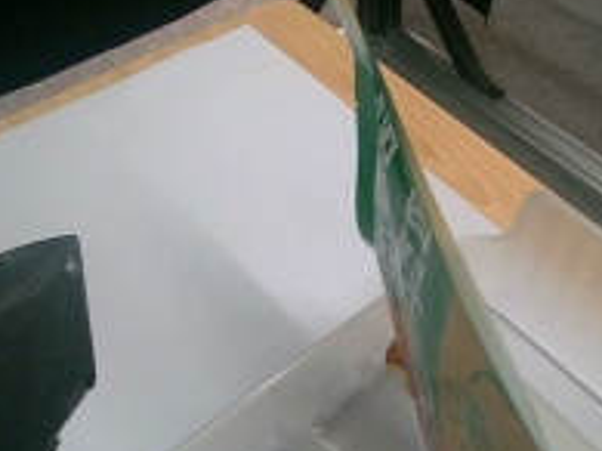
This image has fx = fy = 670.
Query: Is the distance from the camera to the spot at (257,211) smaller than the distance from the camera to the spot at (75,421)?
Options: Yes | No
Result: No
Query: which of the spot at (301,276) and the spot at (69,54) does the camera see from farther away
Options: the spot at (69,54) | the spot at (301,276)
Result: the spot at (69,54)
Query: Of the two, the spot at (128,196) and the spot at (32,421), which is closest to the camera?
Options: the spot at (128,196) | the spot at (32,421)
Result: the spot at (32,421)
